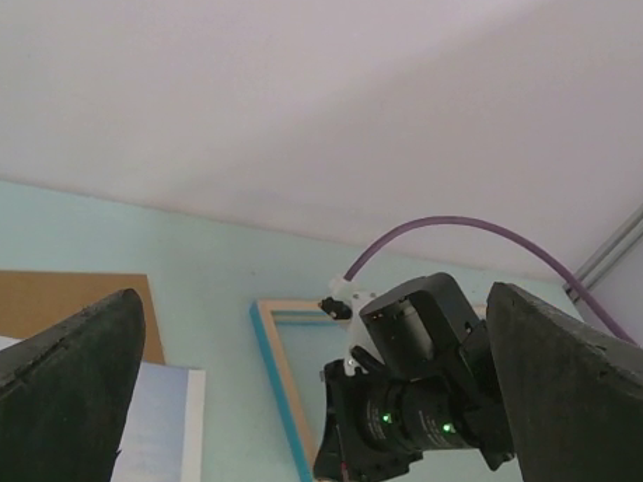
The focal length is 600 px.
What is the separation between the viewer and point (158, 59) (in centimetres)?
62.1

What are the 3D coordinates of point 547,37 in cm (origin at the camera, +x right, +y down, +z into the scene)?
(26.8, -24.3, 70.9)

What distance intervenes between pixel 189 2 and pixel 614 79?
547 millimetres

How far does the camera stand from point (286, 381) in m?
0.642

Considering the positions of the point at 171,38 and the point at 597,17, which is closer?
the point at 171,38

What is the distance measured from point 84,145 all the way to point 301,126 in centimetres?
24.9

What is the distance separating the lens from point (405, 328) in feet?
1.325

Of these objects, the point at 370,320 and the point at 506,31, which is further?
the point at 506,31

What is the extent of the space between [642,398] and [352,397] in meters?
0.411

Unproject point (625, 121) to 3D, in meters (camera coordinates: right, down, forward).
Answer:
(0.424, -0.167, 0.835)

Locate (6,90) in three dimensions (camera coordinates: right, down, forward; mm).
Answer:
(-323, -154, 607)

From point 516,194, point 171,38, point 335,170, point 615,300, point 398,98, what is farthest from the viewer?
point 615,300

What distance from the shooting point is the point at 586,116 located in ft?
2.664

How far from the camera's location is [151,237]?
0.715 meters

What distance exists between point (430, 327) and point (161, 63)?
16.13 inches

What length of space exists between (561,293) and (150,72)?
77.7 centimetres

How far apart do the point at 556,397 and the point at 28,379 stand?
3.45 inches

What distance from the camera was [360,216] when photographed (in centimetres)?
84.8

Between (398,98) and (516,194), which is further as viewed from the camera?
(516,194)

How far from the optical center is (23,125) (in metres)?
0.638

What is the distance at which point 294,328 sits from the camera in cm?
71.2

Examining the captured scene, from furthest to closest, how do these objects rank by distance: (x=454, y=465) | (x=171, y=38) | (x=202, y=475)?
(x=454, y=465) → (x=171, y=38) → (x=202, y=475)

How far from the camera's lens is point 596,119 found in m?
0.822
